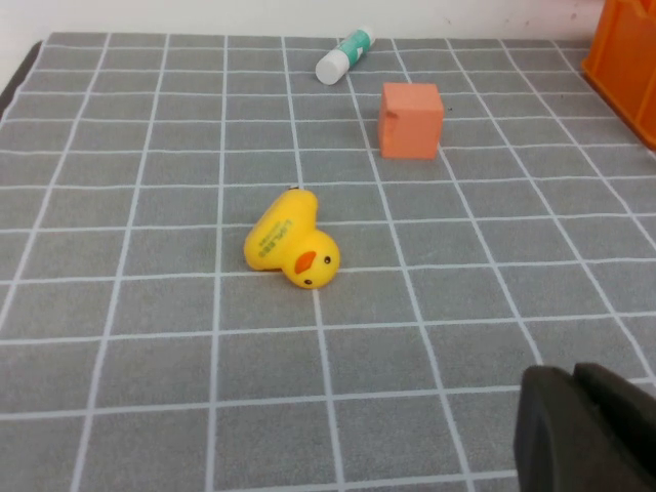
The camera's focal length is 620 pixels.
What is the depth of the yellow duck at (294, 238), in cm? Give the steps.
Real size ~ 4.6 cm
Edge pixels: (262, 215), (337, 271)
Size in pixels = sqrt((337 - 262)**2 + (271 - 215)**2) = 94 px
Depth = focal length * real size / size in pixels = 620 * 4.6 / 94 = 30.3 cm
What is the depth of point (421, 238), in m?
0.352
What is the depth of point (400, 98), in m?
0.401
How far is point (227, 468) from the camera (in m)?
0.240
